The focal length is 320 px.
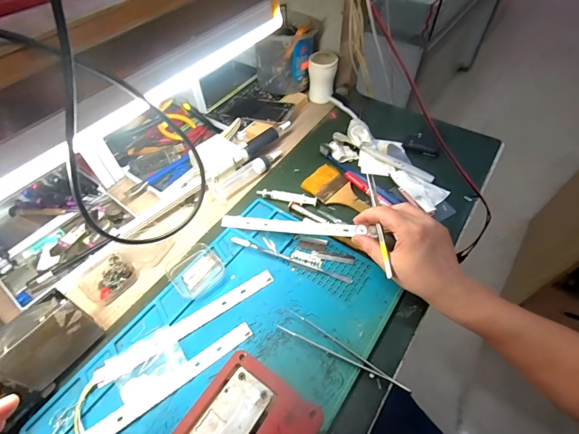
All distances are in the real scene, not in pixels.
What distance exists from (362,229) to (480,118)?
1758 mm

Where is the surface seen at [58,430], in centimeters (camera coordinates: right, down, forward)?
(-23.1, 21.4, 32.4)

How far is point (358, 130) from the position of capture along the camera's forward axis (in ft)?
1.828

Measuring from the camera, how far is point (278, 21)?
384mm

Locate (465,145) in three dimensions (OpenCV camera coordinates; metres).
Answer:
(0.321, -0.131, 0.592)

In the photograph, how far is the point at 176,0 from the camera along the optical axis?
0.891 feet

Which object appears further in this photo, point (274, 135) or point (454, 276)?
point (274, 135)

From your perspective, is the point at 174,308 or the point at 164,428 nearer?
the point at 164,428

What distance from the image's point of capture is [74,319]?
342 mm

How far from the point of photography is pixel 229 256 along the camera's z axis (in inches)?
17.31

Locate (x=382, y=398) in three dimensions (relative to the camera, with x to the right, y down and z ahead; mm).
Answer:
(97, 188, 336)

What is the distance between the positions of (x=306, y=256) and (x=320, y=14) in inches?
18.45

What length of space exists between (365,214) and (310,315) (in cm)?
13.9

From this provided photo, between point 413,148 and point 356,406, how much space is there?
416 mm

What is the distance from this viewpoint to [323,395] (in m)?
0.338

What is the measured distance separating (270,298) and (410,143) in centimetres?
36.7

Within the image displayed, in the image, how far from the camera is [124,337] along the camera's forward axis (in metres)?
0.381

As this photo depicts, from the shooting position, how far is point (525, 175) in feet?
5.522

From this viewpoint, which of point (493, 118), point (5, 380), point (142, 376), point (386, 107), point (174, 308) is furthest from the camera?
point (493, 118)

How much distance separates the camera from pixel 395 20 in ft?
3.514

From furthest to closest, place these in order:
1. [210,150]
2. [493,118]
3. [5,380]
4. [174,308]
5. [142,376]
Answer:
1. [493,118]
2. [210,150]
3. [174,308]
4. [142,376]
5. [5,380]

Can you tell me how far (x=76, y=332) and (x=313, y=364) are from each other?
0.851 feet

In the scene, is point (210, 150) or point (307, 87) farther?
point (307, 87)
